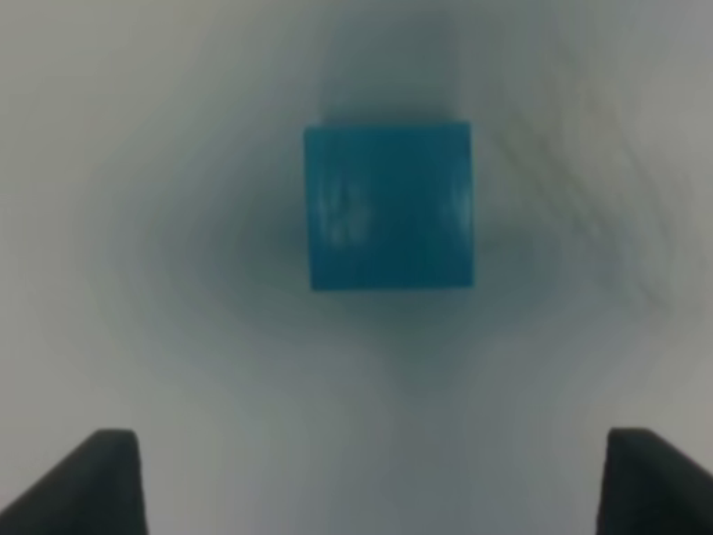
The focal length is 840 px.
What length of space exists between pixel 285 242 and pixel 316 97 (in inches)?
1.78

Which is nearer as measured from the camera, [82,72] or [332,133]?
[332,133]

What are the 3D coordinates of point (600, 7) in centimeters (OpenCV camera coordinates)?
(7.0, -7.5, 24.4)

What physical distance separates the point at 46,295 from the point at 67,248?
0.017 m

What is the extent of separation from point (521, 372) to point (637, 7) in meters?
0.112

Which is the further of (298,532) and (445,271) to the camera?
(298,532)

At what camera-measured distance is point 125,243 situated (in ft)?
0.866

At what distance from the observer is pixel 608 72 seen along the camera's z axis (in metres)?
0.245

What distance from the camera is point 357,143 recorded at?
0.675 feet

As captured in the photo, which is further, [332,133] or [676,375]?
[676,375]

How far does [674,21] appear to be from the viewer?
0.242m

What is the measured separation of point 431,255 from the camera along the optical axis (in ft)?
0.680

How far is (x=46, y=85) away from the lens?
0.261 meters

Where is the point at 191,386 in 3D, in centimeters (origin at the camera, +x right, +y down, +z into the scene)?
(-5.2, 3.8, 26.7)

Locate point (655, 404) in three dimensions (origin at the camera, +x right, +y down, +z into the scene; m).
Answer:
(0.089, 0.041, 0.254)

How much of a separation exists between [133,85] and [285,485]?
134 mm

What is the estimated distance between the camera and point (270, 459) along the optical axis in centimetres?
26.7

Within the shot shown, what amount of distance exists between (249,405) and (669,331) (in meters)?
0.129

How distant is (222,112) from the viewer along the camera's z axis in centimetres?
25.7

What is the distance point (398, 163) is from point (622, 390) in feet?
0.345

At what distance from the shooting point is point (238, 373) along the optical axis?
26.5 centimetres
